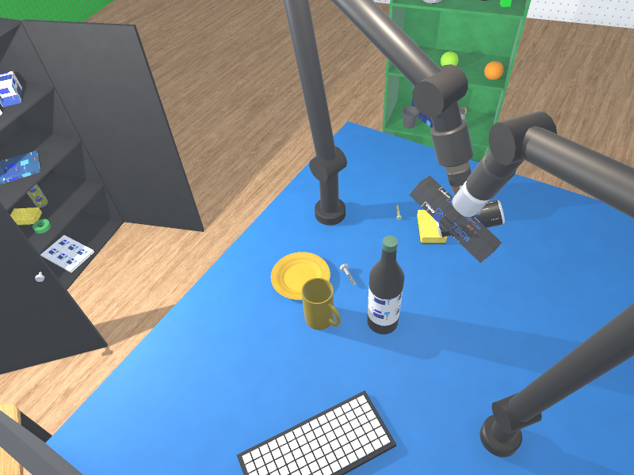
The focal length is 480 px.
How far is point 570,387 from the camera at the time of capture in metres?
0.69

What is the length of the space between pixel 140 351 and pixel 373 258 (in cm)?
64.1

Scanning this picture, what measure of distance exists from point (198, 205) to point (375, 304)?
1656 mm

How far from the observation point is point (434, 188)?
35.64 inches

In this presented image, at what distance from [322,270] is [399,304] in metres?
0.27

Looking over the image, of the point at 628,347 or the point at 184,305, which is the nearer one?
the point at 628,347

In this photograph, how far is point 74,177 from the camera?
2.32 m

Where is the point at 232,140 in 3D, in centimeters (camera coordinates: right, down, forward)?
(-50.3, -57.9, 288.4)

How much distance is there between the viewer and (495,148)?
0.66 meters

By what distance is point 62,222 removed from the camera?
2.12 m

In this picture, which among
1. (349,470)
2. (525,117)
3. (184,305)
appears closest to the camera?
(525,117)

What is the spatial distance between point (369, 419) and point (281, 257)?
506mm

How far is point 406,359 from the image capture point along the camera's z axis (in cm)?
112.4

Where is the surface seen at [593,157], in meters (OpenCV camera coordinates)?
(0.307, -0.090, 0.538)

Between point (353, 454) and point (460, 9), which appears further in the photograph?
point (460, 9)

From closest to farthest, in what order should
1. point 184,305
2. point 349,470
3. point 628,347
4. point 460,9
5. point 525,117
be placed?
point 628,347
point 525,117
point 349,470
point 184,305
point 460,9

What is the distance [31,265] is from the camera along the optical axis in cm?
157.4

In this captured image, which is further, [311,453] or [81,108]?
[81,108]

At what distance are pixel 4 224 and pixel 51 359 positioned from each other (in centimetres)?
76.6

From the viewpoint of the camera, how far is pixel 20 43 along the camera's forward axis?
1776mm

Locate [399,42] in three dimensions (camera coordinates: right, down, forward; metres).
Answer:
(0.149, -0.354, 0.877)

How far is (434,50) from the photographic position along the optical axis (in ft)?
7.40

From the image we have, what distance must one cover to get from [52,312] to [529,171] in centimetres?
233.1
